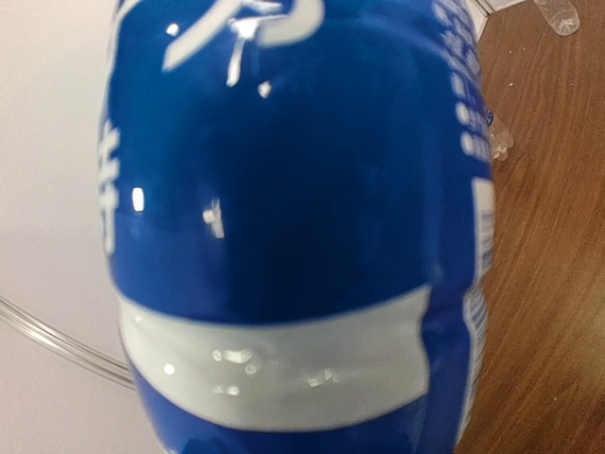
Check which of the surface at [578, 273] and the surface at [73, 230] is farther from the camera. Answer: the surface at [73, 230]
Estimate depth: the surface at [523, 61]. Roughly is fine. Answer: approximately 45 centimetres
The surface at [537, 277] is how far from the camera? Roughly is fine. Answer: approximately 29 centimetres
In terms of depth, which comes first from the camera: the surface at [540, 120] or the surface at [540, 290]? Answer: the surface at [540, 290]
Where along the depth axis is the surface at [83, 295], counting from the camera? Roughly is fine. Answer: approximately 47 centimetres
